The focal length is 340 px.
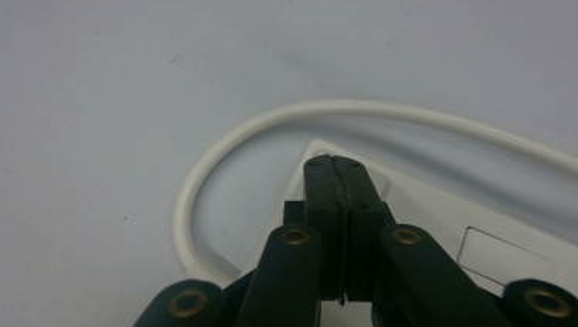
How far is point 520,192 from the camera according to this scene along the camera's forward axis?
133 millimetres

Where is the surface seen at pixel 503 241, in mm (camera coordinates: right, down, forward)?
(69, 25, 104)

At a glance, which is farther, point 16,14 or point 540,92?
point 16,14

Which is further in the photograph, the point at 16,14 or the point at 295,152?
the point at 16,14

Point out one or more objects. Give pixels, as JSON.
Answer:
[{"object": "cable", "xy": [283, 114]}]

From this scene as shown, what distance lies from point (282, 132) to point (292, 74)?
31 mm

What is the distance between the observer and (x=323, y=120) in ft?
0.492

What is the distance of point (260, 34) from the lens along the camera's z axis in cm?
17.0

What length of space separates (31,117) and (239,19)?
11.2 centimetres

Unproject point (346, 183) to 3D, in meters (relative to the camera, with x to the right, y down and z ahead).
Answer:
(0.015, 0.005, 0.086)

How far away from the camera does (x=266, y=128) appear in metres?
0.143

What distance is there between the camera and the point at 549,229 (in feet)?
0.419

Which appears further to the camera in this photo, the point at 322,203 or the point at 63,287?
the point at 63,287

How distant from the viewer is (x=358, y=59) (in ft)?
0.525

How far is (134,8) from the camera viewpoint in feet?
0.601

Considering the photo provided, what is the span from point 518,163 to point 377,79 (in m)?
0.071

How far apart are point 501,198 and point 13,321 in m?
0.201

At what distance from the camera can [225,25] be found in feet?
0.570
